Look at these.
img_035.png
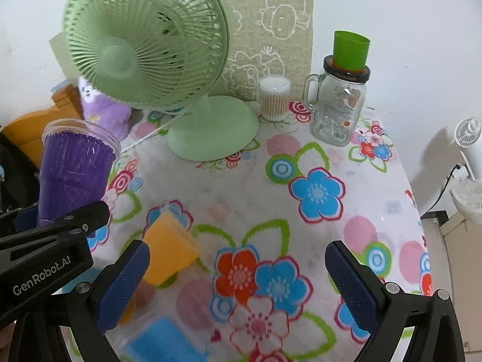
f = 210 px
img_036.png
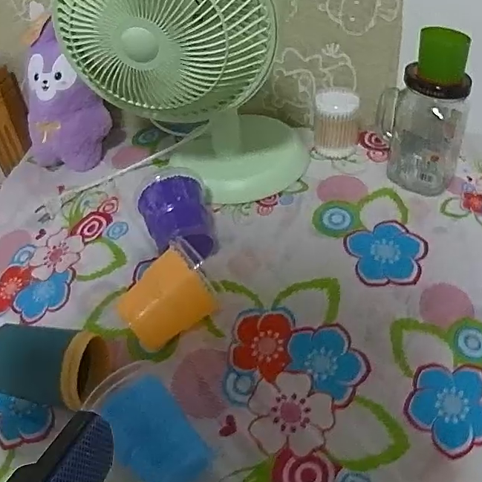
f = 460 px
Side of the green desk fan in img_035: left.
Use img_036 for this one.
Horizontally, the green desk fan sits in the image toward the left.
